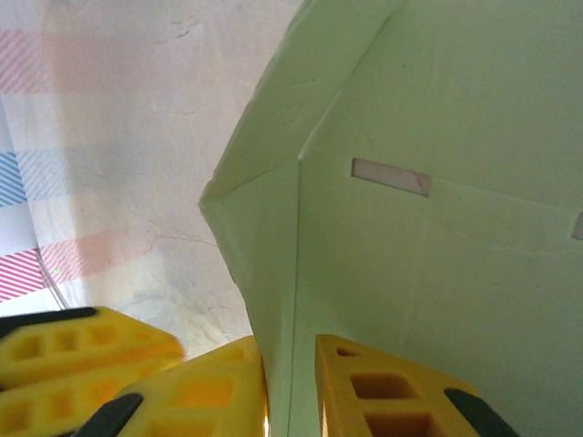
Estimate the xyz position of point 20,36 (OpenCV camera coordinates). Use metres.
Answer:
(-0.237, -0.162, 0.315)

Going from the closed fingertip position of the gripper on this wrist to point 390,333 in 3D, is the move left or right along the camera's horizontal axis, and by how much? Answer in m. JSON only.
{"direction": "right", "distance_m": 0.025}

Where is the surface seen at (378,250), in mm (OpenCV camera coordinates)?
(22, 7, 86)

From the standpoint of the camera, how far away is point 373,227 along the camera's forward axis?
8.5cm

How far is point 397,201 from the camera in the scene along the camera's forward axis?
80mm

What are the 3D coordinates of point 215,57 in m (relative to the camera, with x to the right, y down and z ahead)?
(-0.024, -0.054, 0.118)

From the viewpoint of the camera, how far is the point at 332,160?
0.090 meters

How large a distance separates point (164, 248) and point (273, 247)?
10.8 cm

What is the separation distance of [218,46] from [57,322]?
12.0 cm

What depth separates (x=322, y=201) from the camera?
0.095 meters

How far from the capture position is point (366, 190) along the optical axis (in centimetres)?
8.5

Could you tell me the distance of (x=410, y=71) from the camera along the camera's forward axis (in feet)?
0.236

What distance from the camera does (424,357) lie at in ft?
0.281

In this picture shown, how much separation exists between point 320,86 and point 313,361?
3.16 inches

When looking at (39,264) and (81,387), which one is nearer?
(81,387)

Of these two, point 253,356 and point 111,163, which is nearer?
point 253,356

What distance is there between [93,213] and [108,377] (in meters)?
0.190

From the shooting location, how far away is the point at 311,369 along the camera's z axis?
112 millimetres

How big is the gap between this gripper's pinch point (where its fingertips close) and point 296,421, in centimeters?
4.8

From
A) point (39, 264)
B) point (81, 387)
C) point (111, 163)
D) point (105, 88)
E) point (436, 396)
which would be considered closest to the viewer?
point (436, 396)

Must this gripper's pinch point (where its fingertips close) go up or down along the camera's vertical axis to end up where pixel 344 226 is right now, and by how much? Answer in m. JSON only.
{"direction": "up", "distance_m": 0.033}

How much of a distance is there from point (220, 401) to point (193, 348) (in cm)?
13.2

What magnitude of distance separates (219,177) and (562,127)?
67mm

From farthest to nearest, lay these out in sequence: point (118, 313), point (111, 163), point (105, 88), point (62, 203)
point (62, 203) → point (111, 163) → point (105, 88) → point (118, 313)

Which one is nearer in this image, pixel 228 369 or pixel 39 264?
pixel 228 369

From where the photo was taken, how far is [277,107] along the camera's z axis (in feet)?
0.261

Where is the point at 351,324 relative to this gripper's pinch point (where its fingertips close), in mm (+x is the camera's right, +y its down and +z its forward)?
(16, -6, 6)
